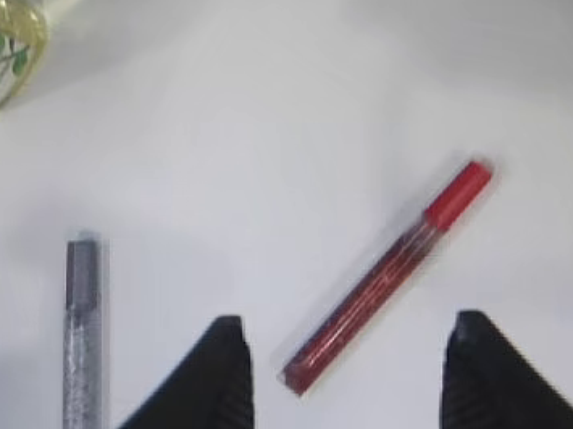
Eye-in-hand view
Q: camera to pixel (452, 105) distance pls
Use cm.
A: 34 cm
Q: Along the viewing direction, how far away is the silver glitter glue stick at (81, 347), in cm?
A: 38 cm
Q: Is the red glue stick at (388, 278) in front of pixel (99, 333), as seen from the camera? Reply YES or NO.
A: YES
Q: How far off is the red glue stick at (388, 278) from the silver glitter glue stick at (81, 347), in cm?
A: 15 cm
